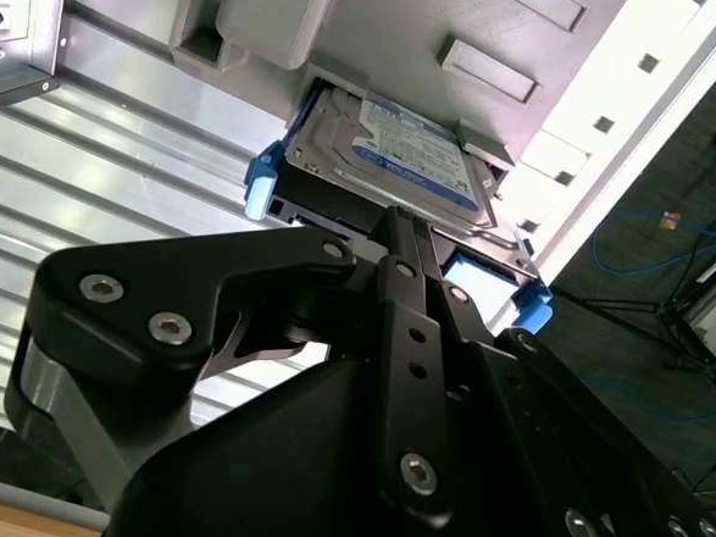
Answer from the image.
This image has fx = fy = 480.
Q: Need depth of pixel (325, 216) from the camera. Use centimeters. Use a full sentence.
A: The distance between the lens and pixel (325, 216) is 16.9 centimeters.
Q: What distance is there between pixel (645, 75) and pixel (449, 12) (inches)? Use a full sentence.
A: Pixel (645, 75) and pixel (449, 12) sit about 4.9 inches from each other.
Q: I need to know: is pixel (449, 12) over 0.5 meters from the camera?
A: Nope
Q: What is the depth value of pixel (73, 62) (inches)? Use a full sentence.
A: The distance from the camera to pixel (73, 62) is 11.6 inches.
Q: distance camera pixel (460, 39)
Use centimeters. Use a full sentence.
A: From the lens, pixel (460, 39) is about 26.6 centimeters away.
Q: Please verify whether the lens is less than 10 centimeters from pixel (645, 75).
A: Nope
